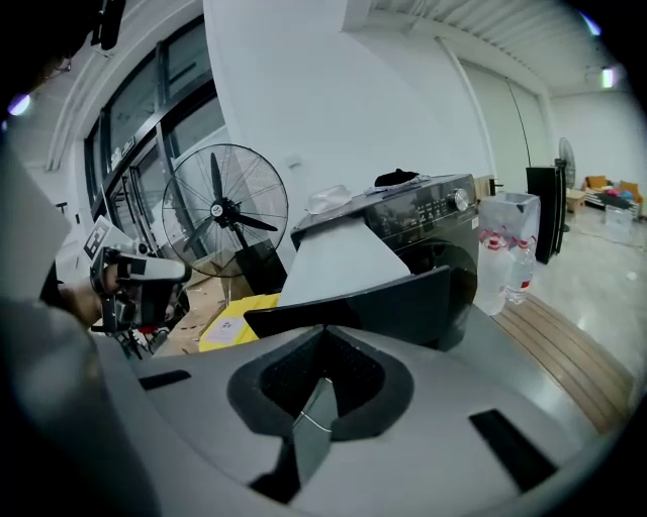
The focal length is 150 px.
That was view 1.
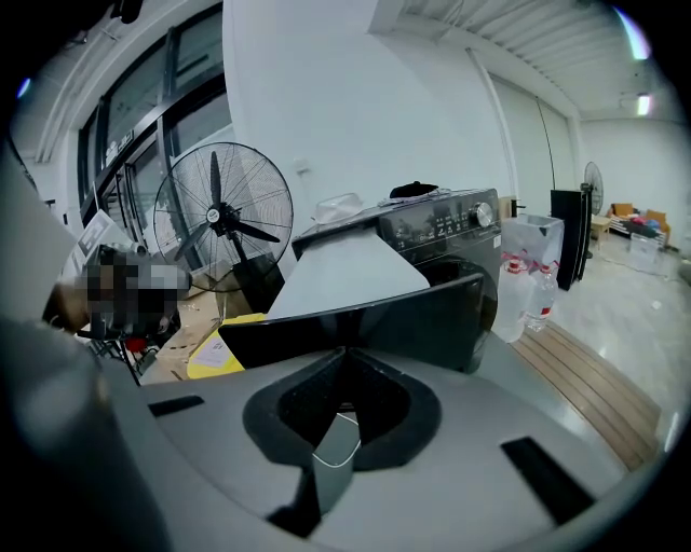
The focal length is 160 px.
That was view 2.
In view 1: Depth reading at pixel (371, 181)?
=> 1056mm
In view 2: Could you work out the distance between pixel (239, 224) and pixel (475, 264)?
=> 1013mm
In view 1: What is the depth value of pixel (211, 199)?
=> 813mm
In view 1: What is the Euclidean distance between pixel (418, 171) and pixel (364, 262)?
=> 1271mm
